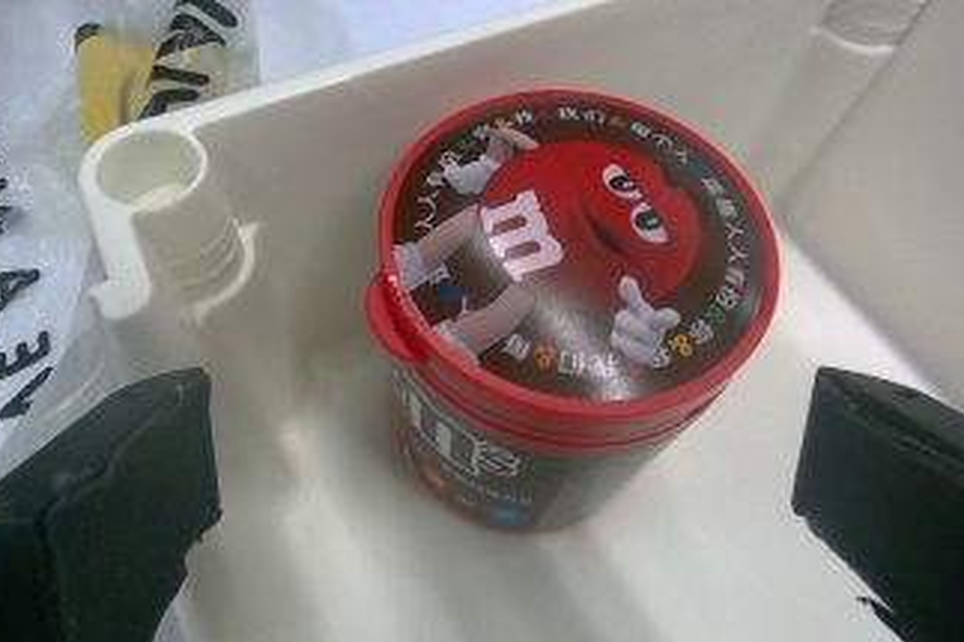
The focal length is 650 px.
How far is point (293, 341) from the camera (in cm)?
15.1
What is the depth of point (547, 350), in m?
0.09
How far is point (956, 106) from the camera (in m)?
0.15
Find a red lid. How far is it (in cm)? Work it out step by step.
Location: (571, 303)
Edges: (380, 241), (775, 297)
Size in pixels = sqrt((775 - 380)**2 + (297 - 241)**2) = 399 px
True size ~ 6.1 cm
Distance = focal length * true size / size in pixels = 650 * 6.1 / 399 = 9.9 cm
